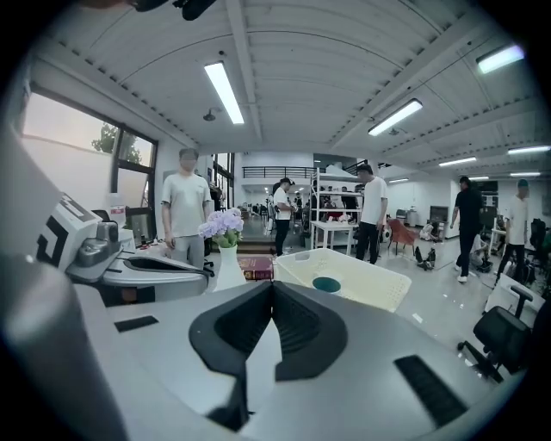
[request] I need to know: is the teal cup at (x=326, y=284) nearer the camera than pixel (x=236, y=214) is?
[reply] yes
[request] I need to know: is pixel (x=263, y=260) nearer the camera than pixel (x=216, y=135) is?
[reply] yes
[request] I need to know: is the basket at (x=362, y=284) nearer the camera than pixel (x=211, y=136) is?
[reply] yes
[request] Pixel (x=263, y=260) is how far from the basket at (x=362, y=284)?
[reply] about 1.5 ft
